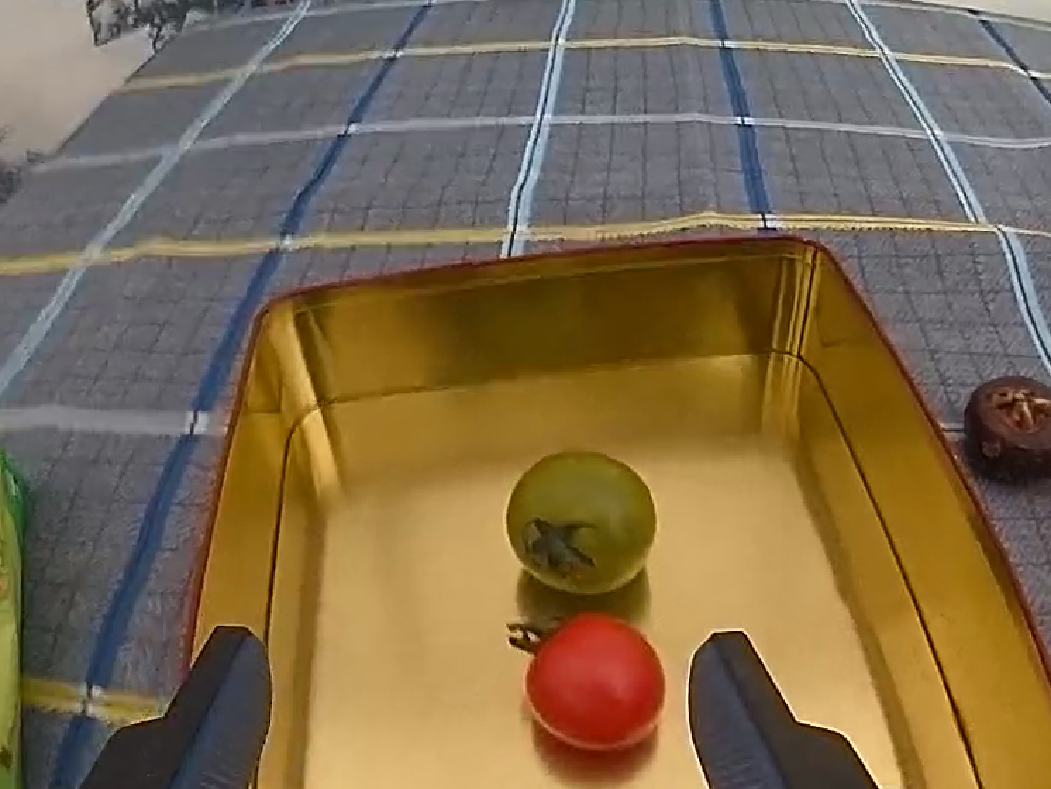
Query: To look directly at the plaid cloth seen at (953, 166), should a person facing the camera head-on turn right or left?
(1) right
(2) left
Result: 2
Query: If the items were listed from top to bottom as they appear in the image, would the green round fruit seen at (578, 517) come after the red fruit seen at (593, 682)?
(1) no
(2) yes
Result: 1
